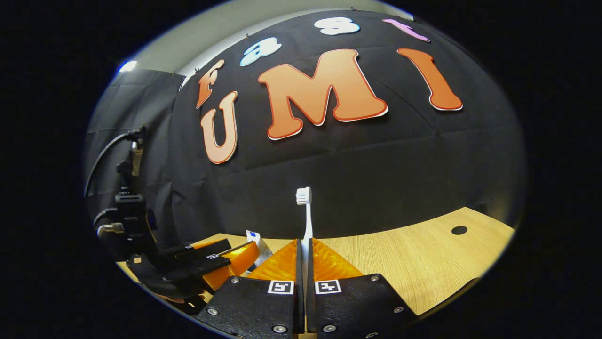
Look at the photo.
How far is the surface at (229, 140) from me, looking through this camera? Roughly is fine. Tell me briefly.
Approximately 0.53 meters.

Please report the distance between the lens and the surface at (299, 61). Roughly is fine. Answer in a sentence.
It's 0.36 meters away.

Is the distance from the camera to the surface at (216, 218) smaller than the distance from the camera to the surface at (382, 171)? Yes or no?
No.

For this photo, is the surface at (272, 78) or the surface at (243, 158) closer to the camera? Tell me briefly.
The surface at (272, 78), it seems.

So how far is the surface at (320, 202) from the surface at (272, 78)? Roughly is fine. Tell me briefly.
Best guess: 0.48 meters.

What distance separates the surface at (229, 140) from the surface at (299, 61)? Roughly is fine. Tell me briefly.
Looks like 0.42 meters.

What distance separates the surface at (320, 202) from the camera? Roughly is fine. Tell me briefly.
Approximately 0.43 meters.

